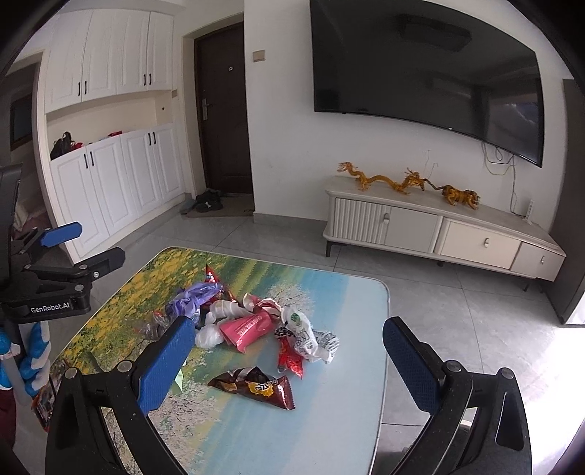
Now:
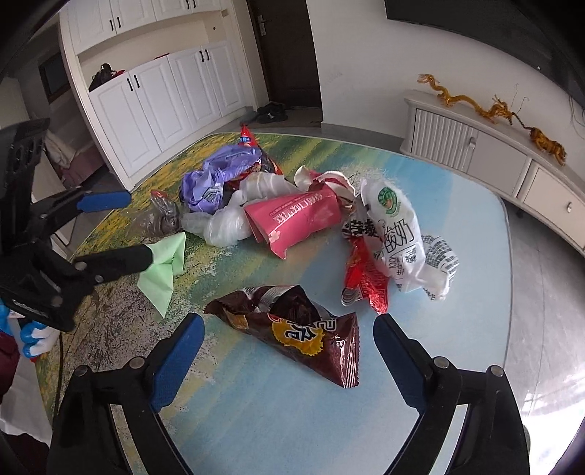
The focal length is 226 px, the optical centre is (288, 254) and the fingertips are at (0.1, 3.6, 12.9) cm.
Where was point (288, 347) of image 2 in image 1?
[257, 395]
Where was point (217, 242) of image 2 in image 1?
[204, 346]
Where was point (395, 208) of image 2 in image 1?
[299, 323]
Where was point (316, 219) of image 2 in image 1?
[260, 329]
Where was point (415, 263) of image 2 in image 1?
[312, 349]
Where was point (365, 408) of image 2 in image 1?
[302, 418]
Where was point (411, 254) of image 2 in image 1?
[309, 345]
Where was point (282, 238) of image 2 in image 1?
[243, 342]
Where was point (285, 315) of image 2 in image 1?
[253, 380]
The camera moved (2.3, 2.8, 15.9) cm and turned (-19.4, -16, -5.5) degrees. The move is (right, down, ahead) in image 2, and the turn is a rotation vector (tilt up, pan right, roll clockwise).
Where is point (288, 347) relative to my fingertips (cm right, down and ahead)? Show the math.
Match in image 1: (257, 395)
Lens distortion: too large to triangulate
Depth by eye ~ 12.4 cm
Right of the camera ~ 0.0 cm
Down from the camera ~ 5.4 cm
From the fingertips = (right, down, depth) - fingertips = (0.0, 5.4, 12.4) - (0.1, 3.6, 12.9) = (-0.1, 1.8, -0.5) cm
Would the fingertips close on that exact spot? maybe
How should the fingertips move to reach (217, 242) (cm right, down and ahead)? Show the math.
Match in image 1: (204, 346)
Lens distortion: too large to triangulate
Depth by eye ~ 19.6 cm
Right of the camera ~ -6.4 cm
Down from the camera ~ -1.1 cm
From the fingertips = (right, down, depth) - fingertips = (-6.4, -1.1, 19.6) - (0.1, 3.6, 12.9) = (-6.5, -4.7, 6.7) cm
Would the fingertips close on that exact spot? no
